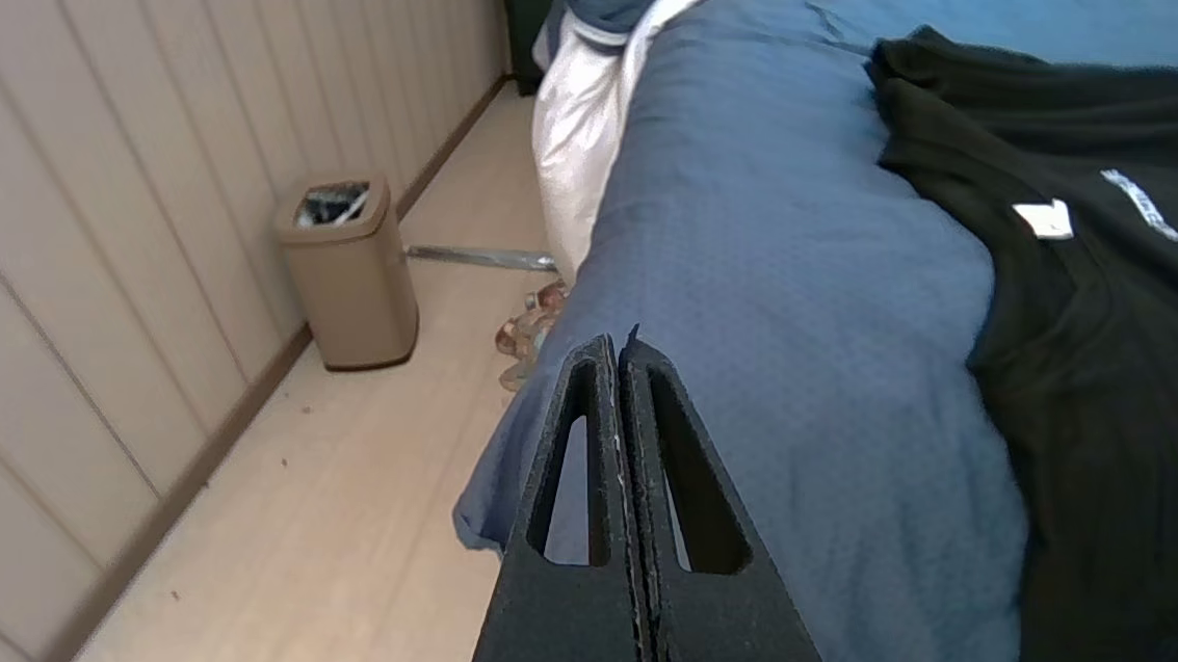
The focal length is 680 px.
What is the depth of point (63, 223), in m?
0.922
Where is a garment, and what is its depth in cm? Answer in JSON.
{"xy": [1093, 297], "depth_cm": 30.8}
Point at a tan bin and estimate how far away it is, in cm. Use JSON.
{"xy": [344, 258], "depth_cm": 125.4}
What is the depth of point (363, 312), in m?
1.349
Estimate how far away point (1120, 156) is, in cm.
41.7
